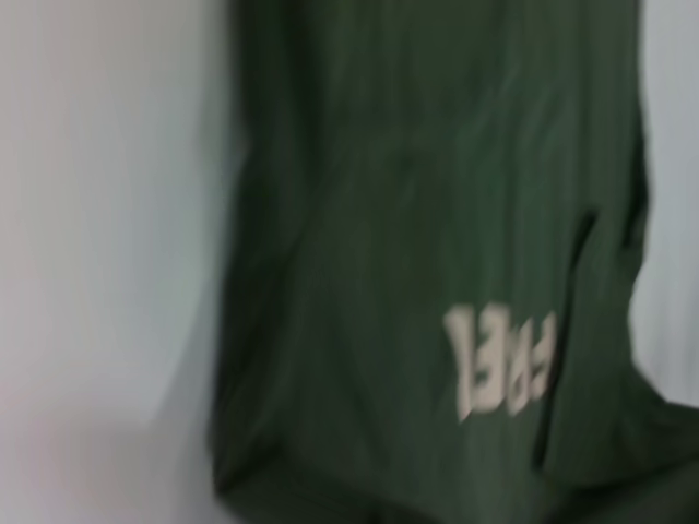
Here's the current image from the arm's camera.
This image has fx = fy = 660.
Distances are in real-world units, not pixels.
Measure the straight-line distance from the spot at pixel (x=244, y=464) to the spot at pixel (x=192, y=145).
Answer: Straight line: 103 mm.
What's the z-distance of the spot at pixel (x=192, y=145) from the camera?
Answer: 200 mm from the camera.
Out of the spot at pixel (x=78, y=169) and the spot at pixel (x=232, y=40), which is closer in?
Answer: The nearer one is the spot at pixel (x=78, y=169).
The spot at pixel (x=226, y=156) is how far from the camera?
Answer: The camera is 211 mm from the spot at pixel (x=226, y=156).
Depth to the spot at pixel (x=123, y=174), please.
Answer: Looks like 182 mm.
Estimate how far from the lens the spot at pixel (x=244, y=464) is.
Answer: 217 mm, roughly.
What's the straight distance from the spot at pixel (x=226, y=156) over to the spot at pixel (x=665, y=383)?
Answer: About 569 mm apart.
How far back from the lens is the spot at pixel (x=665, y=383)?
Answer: The camera is 640 mm from the spot at pixel (x=665, y=383).
